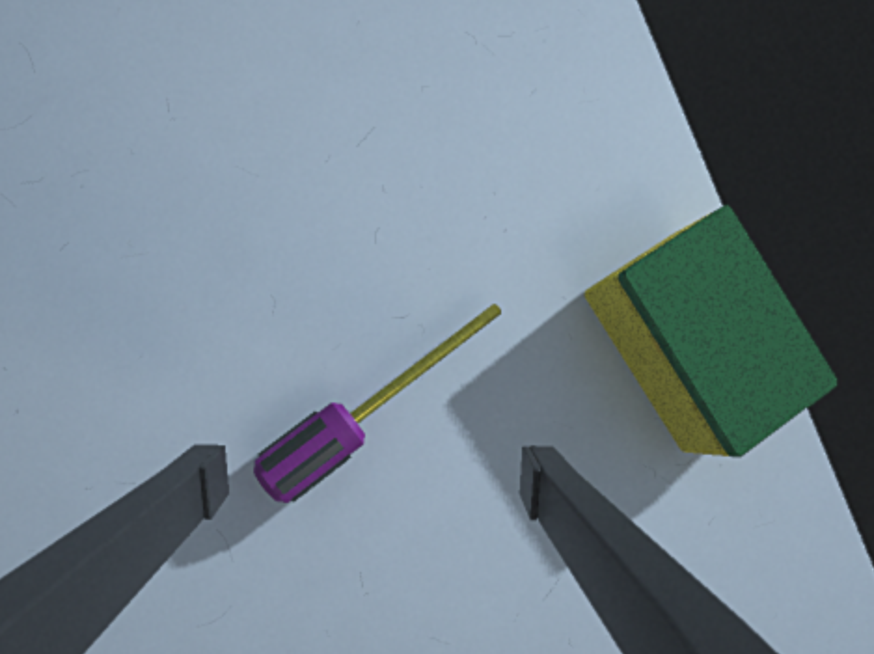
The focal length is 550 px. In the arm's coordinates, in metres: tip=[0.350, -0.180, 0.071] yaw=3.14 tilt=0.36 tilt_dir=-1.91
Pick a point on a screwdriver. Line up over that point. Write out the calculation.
Screwdriver: pixel (340, 429)
Where the gripper would land: (364, 454)
Offset right in the picture ≈ -0.011 m
Offset up in the picture ≈ 0.011 m
Picture right, in the arm's axes = (cos(yaw), sin(yaw)) = (cos(3.14), sin(3.14)) = (-1.000, 0.002)
Picture up, in the arm's axes = (-sin(yaw), cos(yaw)) = (-0.002, -1.000)
Move = offset right × picture right + offset up × picture up = -0.011 × (-1.000, 0.002) + 0.011 × (-0.002, -1.000) = (0.011, -0.011) m
Goal = tip + move = (0.350, -0.180) + (0.011, -0.011) = (0.361, -0.191) m
Length of the move = √(0.011² + (-0.011)²) = 0.016 m
Lined up before the move (within 0.02 m)? 0.016 < 0.02, so yes
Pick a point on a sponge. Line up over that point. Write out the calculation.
Sponge: pixel (710, 338)
Where the gripper would land: (364, 454)
Offset right in the picture ≈ 0.137 m
Offset up in the picture ≈ 0.048 m
Picture right, in the arm's axes = (cos(yaw), sin(yaw)) = (cos(3.14), sin(3.14)) = (-1.000, 0.002)
Picture up, in the arm's axes = (-sin(yaw), cos(yaw)) = (-0.002, -1.000)
Move = offset right × picture right + offset up × picture up = 0.137 × (-1.000, 0.002) + 0.048 × (-0.002, -1.000) = (-0.137, -0.048) m
Goal = tip + move = (0.350, -0.180) + (-0.137, -0.048) = (0.213, -0.228) m
Length of the move = √((-0.137)² + (-0.048)²) = 0.145 m
Lined up before the move (within 0.02 m)? 0.145 ≥ 0.02, so no
